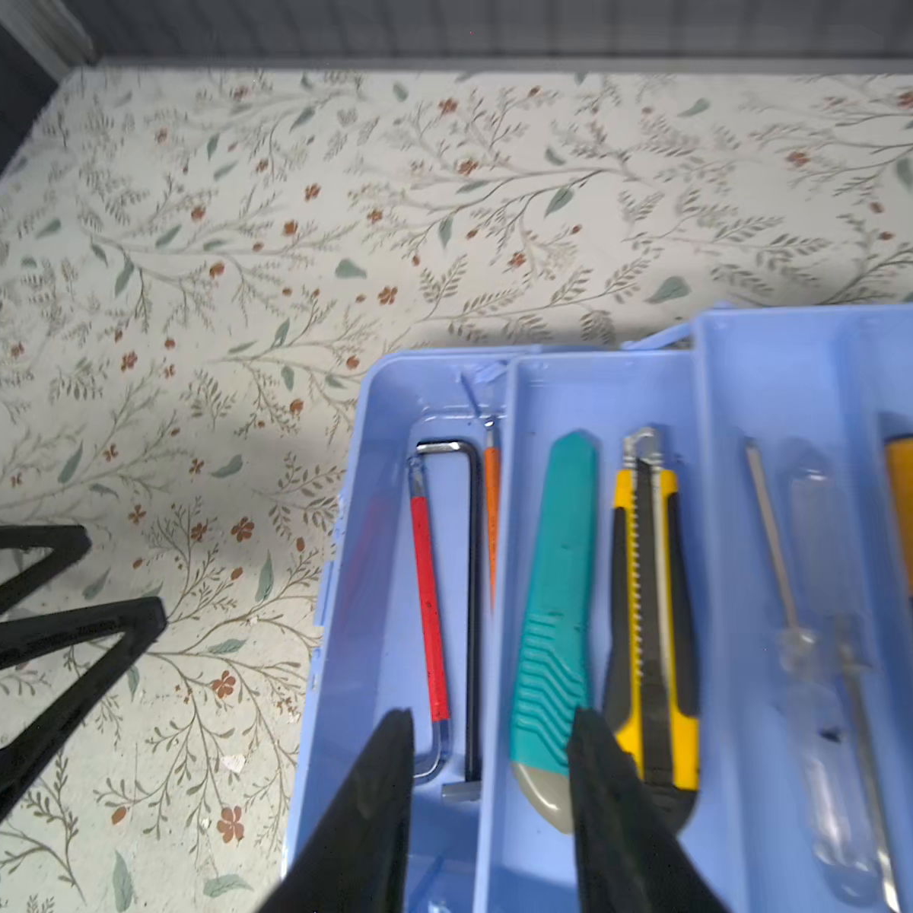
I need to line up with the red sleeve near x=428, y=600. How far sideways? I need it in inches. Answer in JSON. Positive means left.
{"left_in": 1.5}
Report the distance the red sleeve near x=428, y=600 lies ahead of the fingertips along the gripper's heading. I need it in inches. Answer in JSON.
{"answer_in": 7.3}
